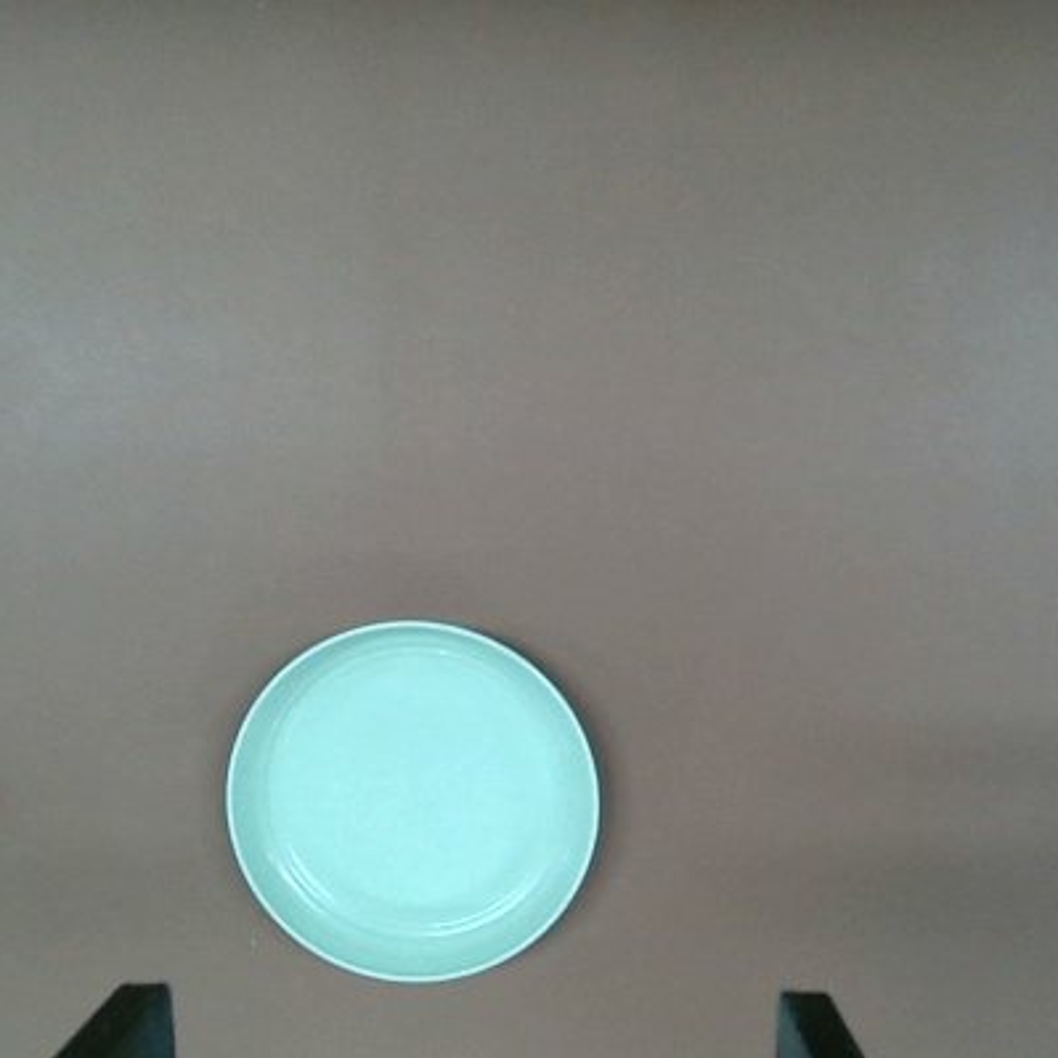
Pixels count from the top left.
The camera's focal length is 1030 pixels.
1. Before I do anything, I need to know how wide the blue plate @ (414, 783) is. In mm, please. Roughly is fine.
Roughly 198 mm
